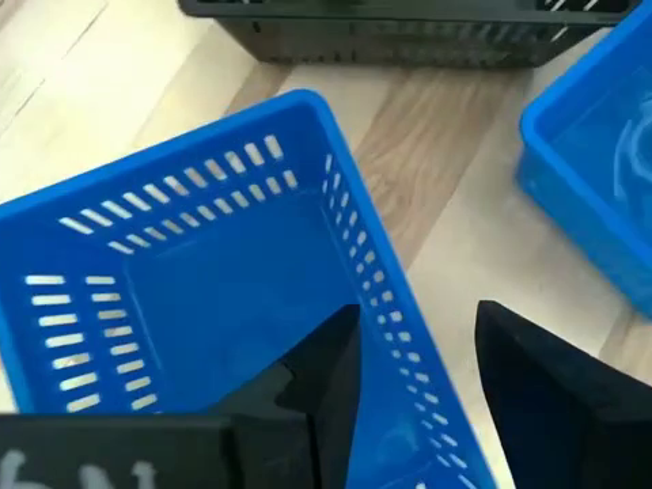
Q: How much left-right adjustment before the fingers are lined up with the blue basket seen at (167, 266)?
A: About 95 mm left, I think.
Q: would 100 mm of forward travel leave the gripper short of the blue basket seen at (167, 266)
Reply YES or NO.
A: NO.
